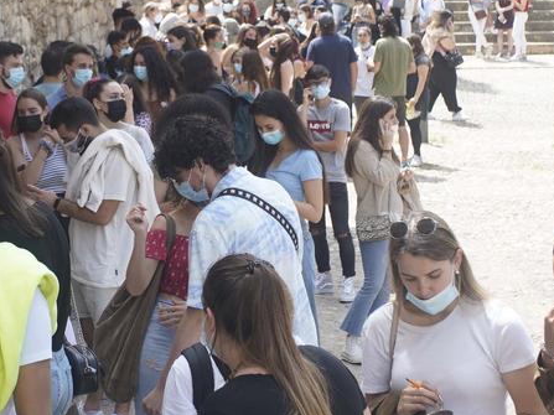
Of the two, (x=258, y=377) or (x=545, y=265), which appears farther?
(x=545, y=265)

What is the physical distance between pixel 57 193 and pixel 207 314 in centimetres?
409

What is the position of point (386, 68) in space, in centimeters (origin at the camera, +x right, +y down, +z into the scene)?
(103, -131, 1493)

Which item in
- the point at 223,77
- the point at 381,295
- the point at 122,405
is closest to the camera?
the point at 122,405

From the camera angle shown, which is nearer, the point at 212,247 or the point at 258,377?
the point at 258,377

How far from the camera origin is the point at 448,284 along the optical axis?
4.25 meters

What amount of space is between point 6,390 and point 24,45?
9762mm

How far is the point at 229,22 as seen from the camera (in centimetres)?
2069

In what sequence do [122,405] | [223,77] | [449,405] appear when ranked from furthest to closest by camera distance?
1. [223,77]
2. [122,405]
3. [449,405]

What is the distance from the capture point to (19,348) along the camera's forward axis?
3.68 m

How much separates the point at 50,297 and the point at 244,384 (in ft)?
2.57

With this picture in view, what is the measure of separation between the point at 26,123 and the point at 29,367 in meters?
4.44

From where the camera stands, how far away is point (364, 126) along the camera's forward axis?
832 centimetres

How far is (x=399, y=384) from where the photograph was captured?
425cm

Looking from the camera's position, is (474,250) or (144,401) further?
(474,250)

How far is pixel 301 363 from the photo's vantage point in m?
3.39

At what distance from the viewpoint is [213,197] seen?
506 cm

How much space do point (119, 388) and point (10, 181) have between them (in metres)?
1.01

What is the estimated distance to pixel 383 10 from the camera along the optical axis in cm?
2692

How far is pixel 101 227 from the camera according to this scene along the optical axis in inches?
273

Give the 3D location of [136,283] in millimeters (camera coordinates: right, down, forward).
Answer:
(-495, 267, 5534)

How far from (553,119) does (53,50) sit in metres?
11.0

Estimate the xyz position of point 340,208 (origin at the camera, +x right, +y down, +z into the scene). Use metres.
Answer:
(0.39, 0.01, 9.75)
